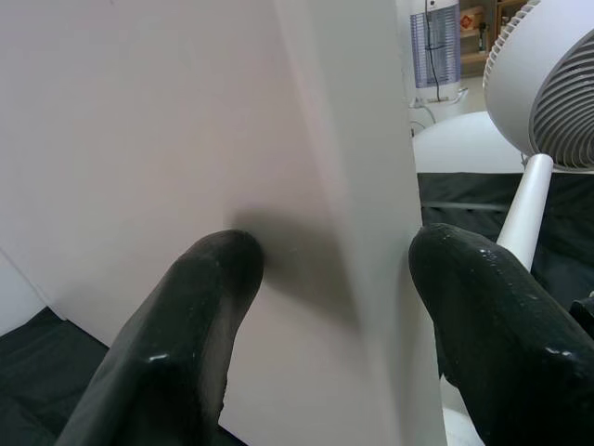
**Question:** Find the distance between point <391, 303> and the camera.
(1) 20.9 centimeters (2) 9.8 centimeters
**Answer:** (2) 9.8 centimeters

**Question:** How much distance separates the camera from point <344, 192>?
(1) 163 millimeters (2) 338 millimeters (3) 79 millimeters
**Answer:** (3) 79 millimeters

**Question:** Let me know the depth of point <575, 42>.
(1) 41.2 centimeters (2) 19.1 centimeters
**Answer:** (1) 41.2 centimeters

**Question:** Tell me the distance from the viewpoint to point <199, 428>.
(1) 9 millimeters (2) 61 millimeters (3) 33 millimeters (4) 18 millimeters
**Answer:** (2) 61 millimeters

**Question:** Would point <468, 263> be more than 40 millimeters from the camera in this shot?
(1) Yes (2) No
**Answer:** (1) Yes

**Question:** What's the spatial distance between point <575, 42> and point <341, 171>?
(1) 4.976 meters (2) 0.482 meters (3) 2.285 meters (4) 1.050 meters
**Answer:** (2) 0.482 meters

